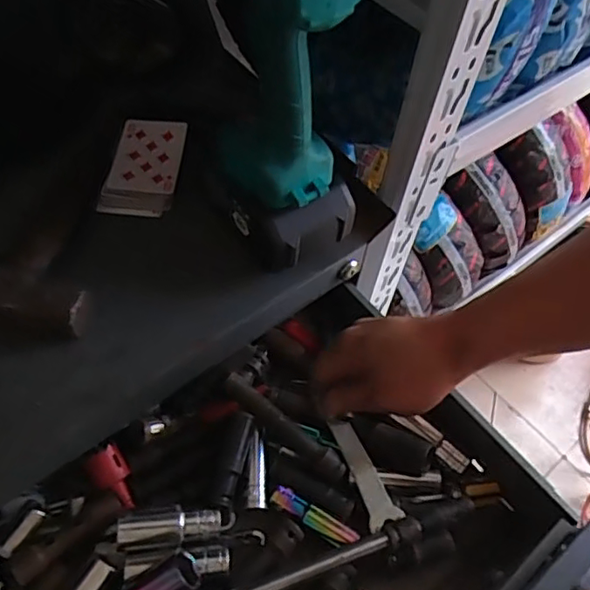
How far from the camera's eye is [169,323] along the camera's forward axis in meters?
0.451

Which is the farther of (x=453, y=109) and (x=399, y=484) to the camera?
(x=399, y=484)

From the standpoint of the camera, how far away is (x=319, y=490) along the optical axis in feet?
1.620

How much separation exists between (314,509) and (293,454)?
51 millimetres

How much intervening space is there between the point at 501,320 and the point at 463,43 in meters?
0.188

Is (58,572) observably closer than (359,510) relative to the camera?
Yes

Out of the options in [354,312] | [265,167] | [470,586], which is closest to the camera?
[265,167]

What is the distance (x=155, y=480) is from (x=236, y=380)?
105 mm

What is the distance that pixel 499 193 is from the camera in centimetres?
86.2

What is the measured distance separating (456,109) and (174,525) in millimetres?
391

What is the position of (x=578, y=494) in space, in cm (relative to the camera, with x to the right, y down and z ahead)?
(59.5, 41.9, 122.8)

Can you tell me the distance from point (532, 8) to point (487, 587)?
1.417 feet

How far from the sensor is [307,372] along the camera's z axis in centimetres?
55.8

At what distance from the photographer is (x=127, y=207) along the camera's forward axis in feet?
1.645

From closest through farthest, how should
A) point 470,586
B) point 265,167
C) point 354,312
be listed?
point 265,167 → point 470,586 → point 354,312

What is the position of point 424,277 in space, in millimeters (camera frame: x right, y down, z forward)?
(176, -23, 794)

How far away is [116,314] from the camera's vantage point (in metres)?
0.441

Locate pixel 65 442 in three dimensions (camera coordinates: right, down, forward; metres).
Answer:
(-0.158, 0.102, 0.404)

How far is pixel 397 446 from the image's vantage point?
1.639ft

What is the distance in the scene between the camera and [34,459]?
394mm

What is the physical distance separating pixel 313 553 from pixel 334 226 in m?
0.260

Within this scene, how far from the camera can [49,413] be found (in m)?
0.405

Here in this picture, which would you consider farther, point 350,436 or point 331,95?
point 331,95
